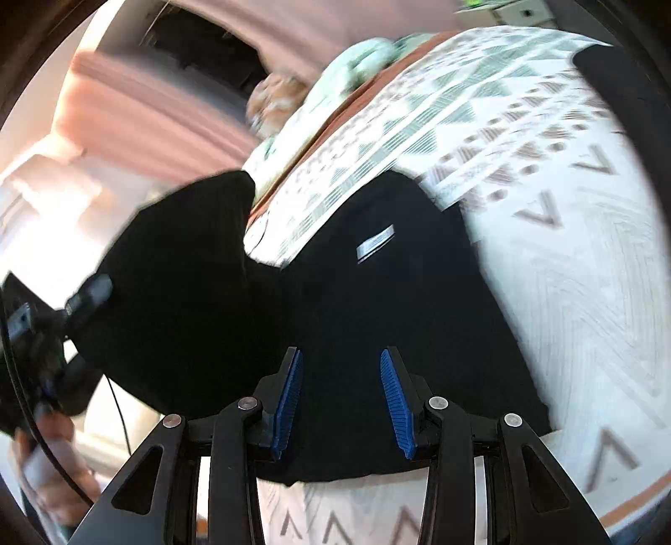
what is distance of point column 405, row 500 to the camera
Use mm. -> 142mm
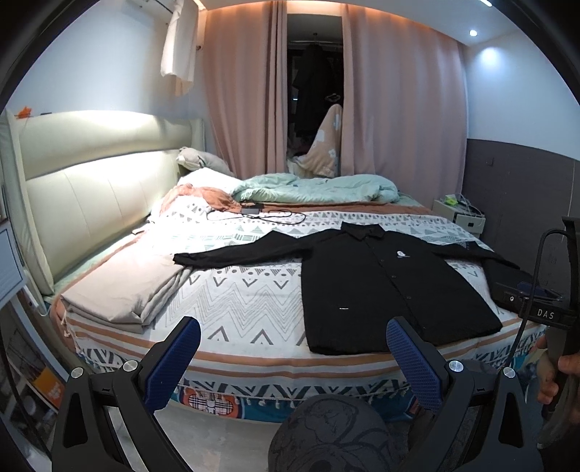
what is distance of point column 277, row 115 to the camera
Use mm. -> 1606mm
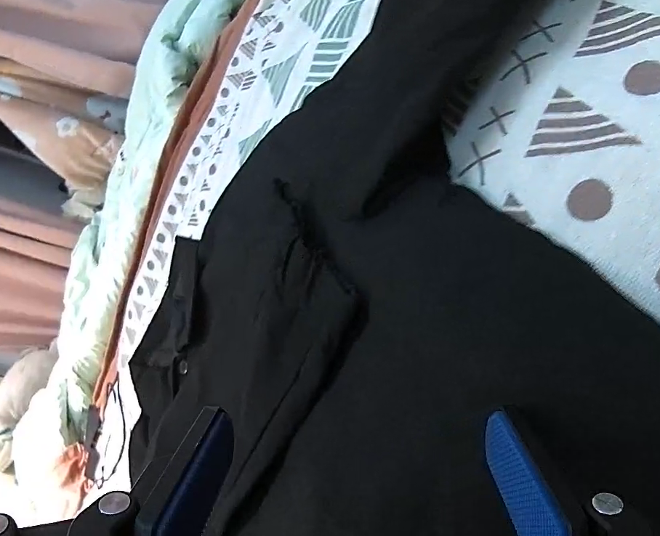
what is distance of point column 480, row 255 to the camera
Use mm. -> 146mm
